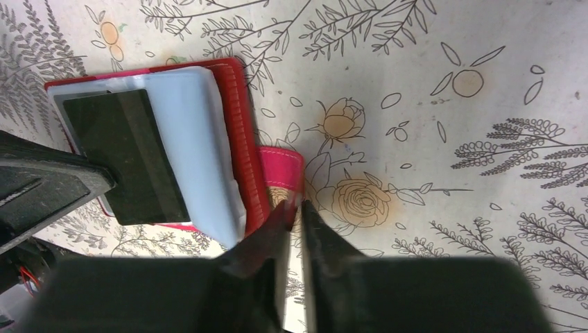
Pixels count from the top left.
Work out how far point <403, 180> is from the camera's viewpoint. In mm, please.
125 millimetres
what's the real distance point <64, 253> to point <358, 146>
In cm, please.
36.1 centimetres
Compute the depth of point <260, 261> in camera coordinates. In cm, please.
7.9 centimetres
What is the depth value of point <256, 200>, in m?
0.157 metres
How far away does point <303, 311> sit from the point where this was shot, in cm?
19.2 centimetres
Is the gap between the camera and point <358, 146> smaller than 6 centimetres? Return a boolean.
false
